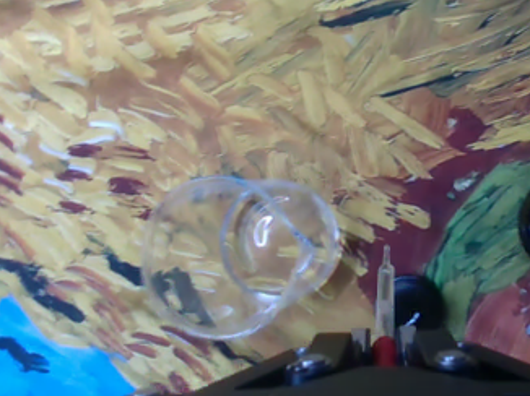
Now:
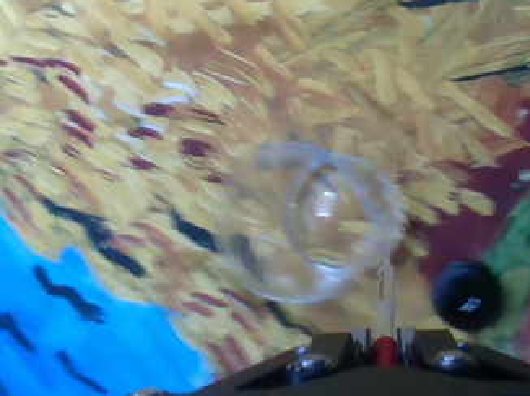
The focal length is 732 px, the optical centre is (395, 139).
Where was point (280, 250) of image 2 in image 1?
[221, 282]
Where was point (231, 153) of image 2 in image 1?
[163, 188]
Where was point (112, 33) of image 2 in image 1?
[32, 77]
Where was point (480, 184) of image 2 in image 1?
[415, 197]
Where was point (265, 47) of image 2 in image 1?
[190, 78]
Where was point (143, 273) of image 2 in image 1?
[83, 318]
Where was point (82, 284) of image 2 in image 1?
[20, 335]
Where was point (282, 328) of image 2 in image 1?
[227, 360]
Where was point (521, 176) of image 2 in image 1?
[456, 185]
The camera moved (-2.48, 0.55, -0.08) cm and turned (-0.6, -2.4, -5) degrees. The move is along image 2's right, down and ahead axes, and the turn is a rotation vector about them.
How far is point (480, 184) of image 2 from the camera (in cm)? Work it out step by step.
In image 1: (415, 197)
Lens distortion: small
Corrected for the turn = (415, 197) rotated by (0.6, 2.4, 5) degrees = (441, 192)
Parallax in x = 441 - 480 = -39 px
Pixels from centre = 441 - 395 = 46 px
Depth = (focal length * move right - pixels from centre * move ahead) / parallax = (732 * (-2.48) - 46 * (-0.08)) / (-39) = (-1815.36 - (-3.68)) / (-39) = -1811.68 / (-39) = 46.5 cm
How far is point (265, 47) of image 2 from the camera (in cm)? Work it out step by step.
In image 1: (190, 78)
Lens distortion: small
Corrected for the turn = (190, 78) rotated by (0.6, 2.4, 5) degrees = (229, 55)
Parallax in x = 229 - 265 = -36 px
Pixels from centre = 229 - 395 = -166 px
Depth = (focal length * move right - pixels from centre * move ahead) / parallax = (732 * (-2.48) - (-166) * (-0.08)) / (-36) = (-1815.36 - 13.28) / (-36) = -1828.64 / (-36) = 50.8 cm
